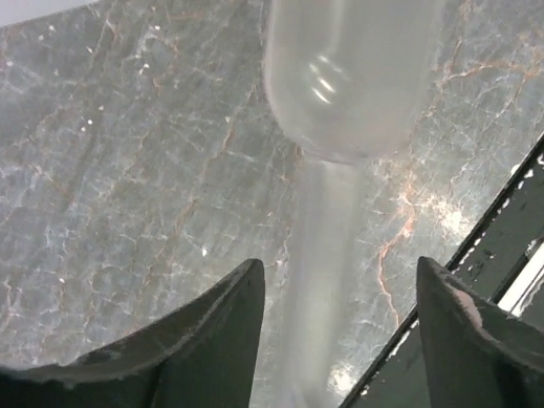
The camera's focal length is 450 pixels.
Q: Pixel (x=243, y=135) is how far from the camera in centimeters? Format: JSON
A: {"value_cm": 36.8}
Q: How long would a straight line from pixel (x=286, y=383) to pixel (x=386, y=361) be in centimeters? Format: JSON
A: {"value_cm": 8.1}
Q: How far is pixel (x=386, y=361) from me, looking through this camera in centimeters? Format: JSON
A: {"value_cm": 35.4}
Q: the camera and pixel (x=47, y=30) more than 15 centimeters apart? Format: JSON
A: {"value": true}
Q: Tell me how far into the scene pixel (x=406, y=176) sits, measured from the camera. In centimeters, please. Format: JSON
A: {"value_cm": 36.1}
